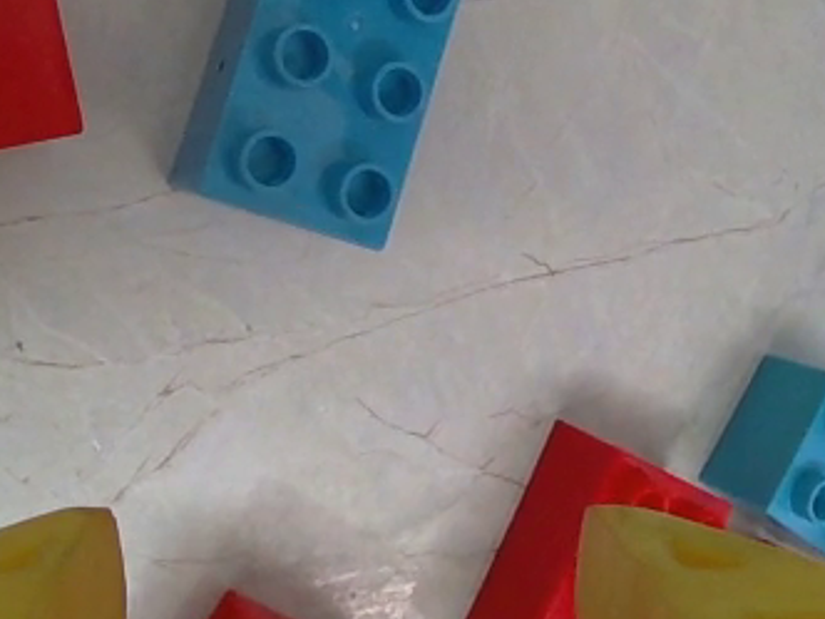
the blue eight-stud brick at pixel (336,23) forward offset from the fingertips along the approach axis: 3.0 inches
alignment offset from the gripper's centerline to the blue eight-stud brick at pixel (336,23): Left: 0.0 inches / up: 1.2 inches
